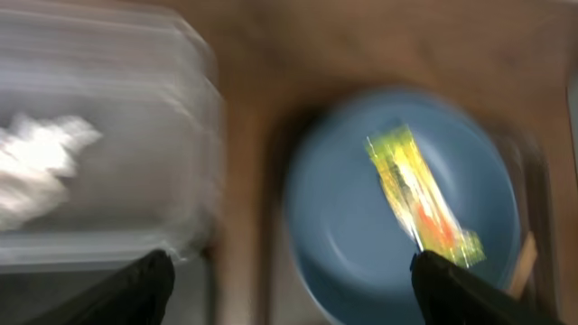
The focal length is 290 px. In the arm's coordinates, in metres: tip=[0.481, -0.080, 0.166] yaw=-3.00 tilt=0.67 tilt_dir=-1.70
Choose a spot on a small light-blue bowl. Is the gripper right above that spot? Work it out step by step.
Small light-blue bowl: at (354, 248)
Spot straight below the gripper: (250, 235)
Gap right in the image ~ 0.093 m
Gap up in the image ~ -0.012 m
Image right, in the arm's axes = (cos(yaw), sin(yaw)) = (cos(-3.00), sin(-3.00)) = (-0.990, -0.141)
Image up, in the arm's axes = (-sin(yaw), cos(yaw)) = (0.141, -0.990)
Move = gap right * image right + gap up * image up = 0.093 * (-0.990, -0.141) + (-0.012) * (0.141, -0.990) = (-0.094, -0.001) m
Goal = tip + move = (0.481, -0.080) + (-0.094, -0.001) = (0.387, -0.081) m
Length of the move = sqrt((-0.094)**2 + (-0.001)**2) = 0.094 m
Lined up (within 0.02 m)? 0.094 >= 0.02, so no
